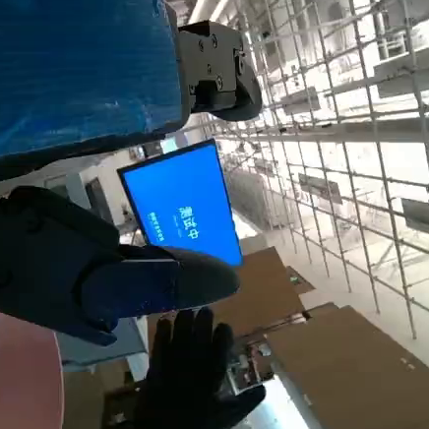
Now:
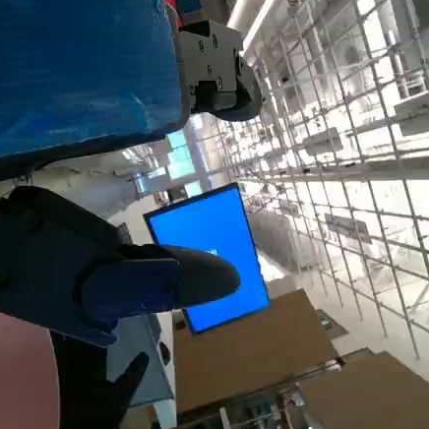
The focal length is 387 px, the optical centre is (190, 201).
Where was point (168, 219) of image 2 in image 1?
[143, 176]
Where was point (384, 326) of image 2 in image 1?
[349, 282]
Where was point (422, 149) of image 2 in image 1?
[398, 111]
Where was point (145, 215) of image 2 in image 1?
[118, 170]
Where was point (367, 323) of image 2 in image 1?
[333, 279]
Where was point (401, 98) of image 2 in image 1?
[381, 59]
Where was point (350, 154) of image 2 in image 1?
[327, 115]
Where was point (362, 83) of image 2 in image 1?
[343, 41]
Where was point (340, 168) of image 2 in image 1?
[317, 129]
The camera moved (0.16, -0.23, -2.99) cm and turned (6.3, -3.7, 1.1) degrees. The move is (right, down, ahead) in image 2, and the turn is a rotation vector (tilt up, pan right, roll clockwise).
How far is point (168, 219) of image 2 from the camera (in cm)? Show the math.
In image 1: (143, 176)
Lens distortion: small
With the camera's turn undone = (143, 176) rotated by (-6.3, 3.7, -1.1) degrees = (168, 219)
Parallax in x = 168 - 168 = 0 px, too small to triangulate
Depth by eye ~ 134.6 cm
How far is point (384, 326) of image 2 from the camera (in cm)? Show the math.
In image 1: (349, 282)
Lens distortion: small
With the camera's turn undone = (349, 282) rotated by (-6.3, 3.7, -1.1) degrees = (386, 327)
Parallax in x = 386 - 384 = 2 px, too small to triangulate
Depth by eye ~ 407.6 cm
